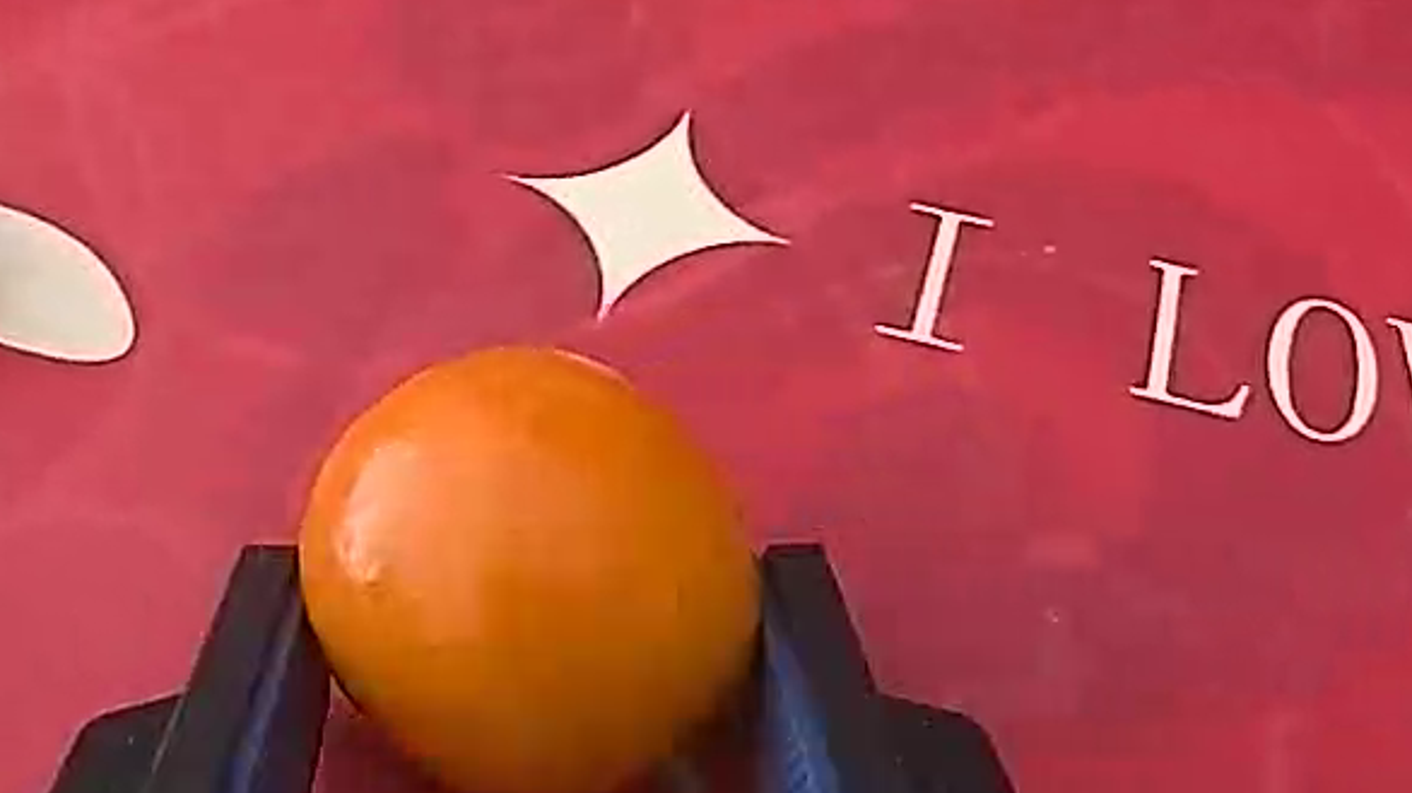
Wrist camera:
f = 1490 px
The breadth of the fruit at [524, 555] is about 3.4 cm.
